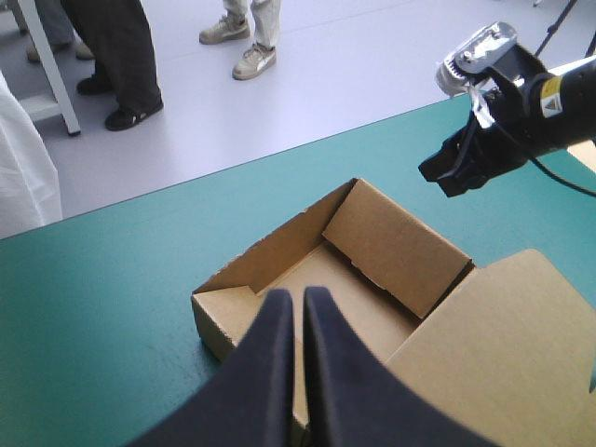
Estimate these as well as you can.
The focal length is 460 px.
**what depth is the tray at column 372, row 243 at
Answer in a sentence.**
The tray at column 372, row 243 lies at roughly 62.5 cm from the camera.

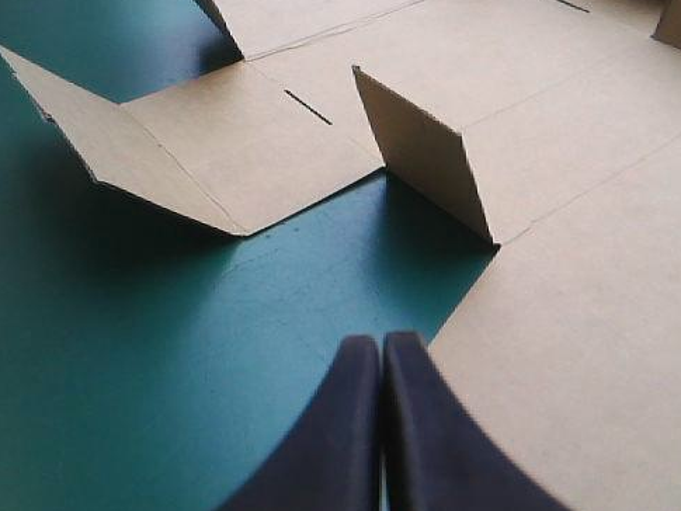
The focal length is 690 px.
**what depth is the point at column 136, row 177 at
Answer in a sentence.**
The point at column 136, row 177 lies at roughly 37.2 cm from the camera.

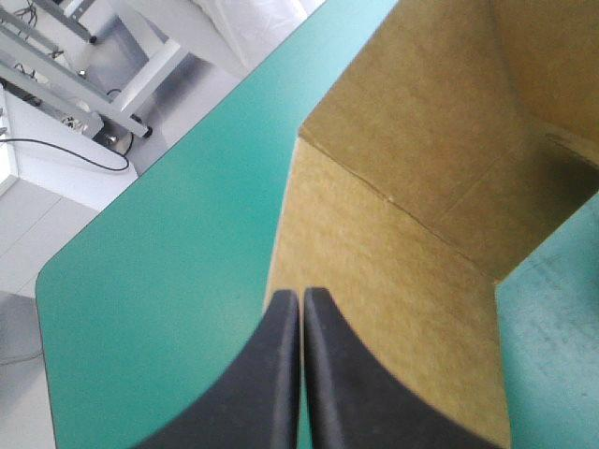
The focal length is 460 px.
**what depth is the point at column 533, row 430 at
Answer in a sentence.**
The point at column 533, row 430 lies at roughly 30.3 cm from the camera.

